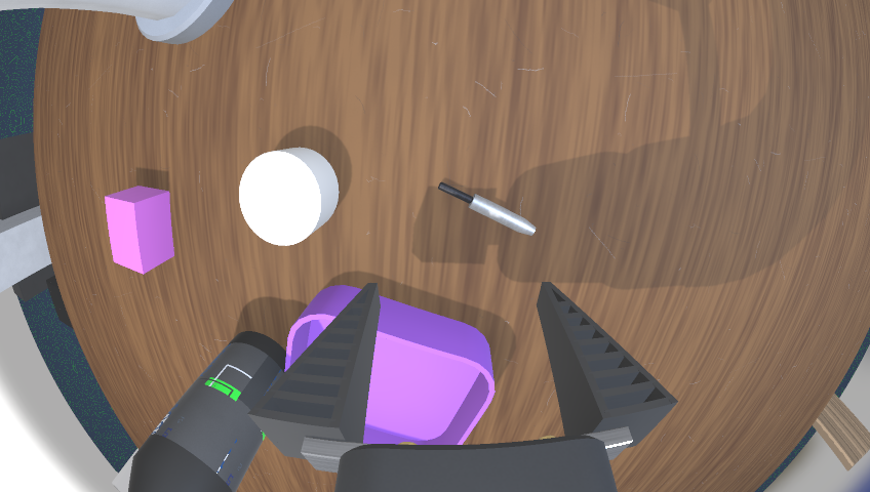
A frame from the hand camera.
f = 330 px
Could you estimate how far the surface at (251, 232) is from the fingertips of the gripper? Answer in inches. Tell me briefly.
About 5.1 inches.

Does the block appear on the left or right relative to the tool tip? Tell me briefly.
It's left for the block.

Where does the tray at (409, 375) sit, left or right, with respect to the gripper? Tell me briefly.
Should be left.

The plug, left of the hand or right of it? Tell me briefly.
It's right for the plug.

To get my fingers lined up with the cylinder, which way and how far do I move sideways? Answer in inches. Tell me briefly.
Roughly 3.2 inches to the left.

